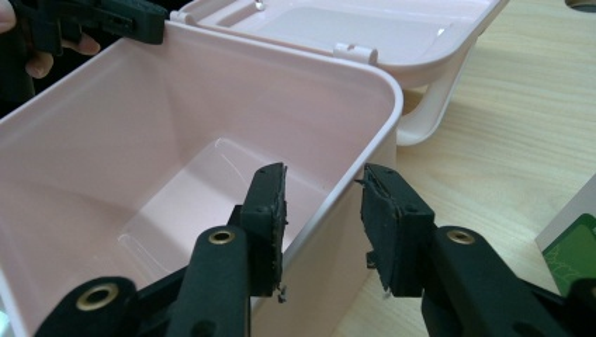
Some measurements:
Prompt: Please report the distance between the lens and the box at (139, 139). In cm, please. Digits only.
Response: 25.8

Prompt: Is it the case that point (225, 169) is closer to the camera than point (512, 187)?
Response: No

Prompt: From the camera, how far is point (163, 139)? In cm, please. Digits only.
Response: 27.5

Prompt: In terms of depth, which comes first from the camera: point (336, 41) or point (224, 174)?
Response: point (336, 41)

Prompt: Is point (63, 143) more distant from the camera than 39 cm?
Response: No

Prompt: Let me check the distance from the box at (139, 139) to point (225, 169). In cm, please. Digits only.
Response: 7.8

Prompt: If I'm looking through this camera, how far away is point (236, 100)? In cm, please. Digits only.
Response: 23.5

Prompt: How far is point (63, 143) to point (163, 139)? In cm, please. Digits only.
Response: 7.5

